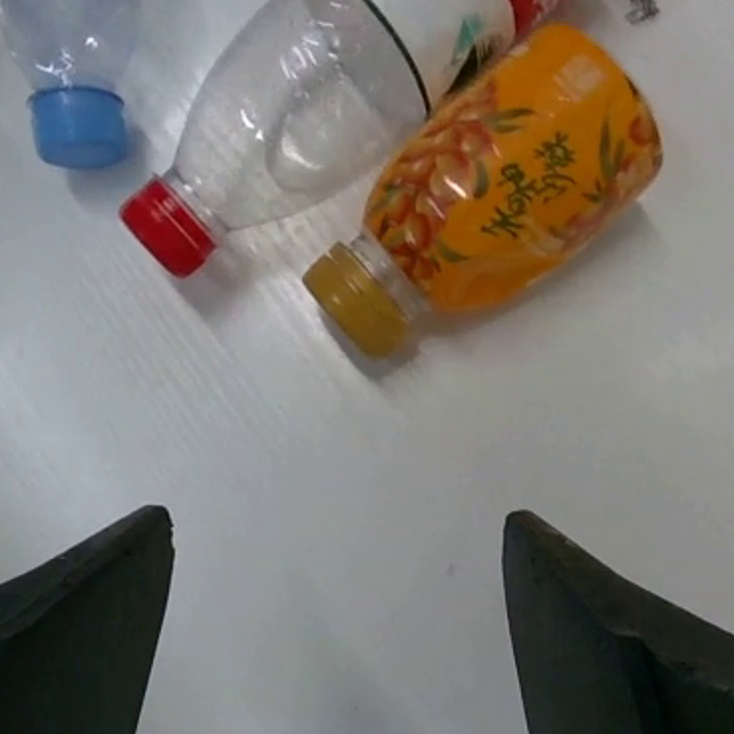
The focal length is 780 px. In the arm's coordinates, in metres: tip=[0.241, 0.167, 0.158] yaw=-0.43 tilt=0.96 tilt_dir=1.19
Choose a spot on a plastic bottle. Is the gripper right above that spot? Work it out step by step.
Plastic bottle: pixel (64, 4)
Going straight down, the gripper lands at: (375, 513)
Offset right in the image ~ -0.113 m
Offset up in the image ~ 0.184 m
Image right, in the arm's axes = (cos(yaw), sin(yaw)) = (cos(-0.43), sin(-0.43)) = (0.909, -0.417)
Image up, in the arm's axes = (-sin(yaw), cos(yaw)) = (0.417, 0.909)
Move = offset right * image right + offset up * image up = -0.113 * (0.909, -0.417) + 0.184 * (0.417, 0.909) = (-0.026, 0.214) m
Goal = tip + move = (0.241, 0.167) + (-0.026, 0.214) = (0.215, 0.381) m
Length of the move = sqrt((-0.026)**2 + 0.214**2) = 0.216 m
Lined up (within 0.02 m)? 0.216 >= 0.02, so no
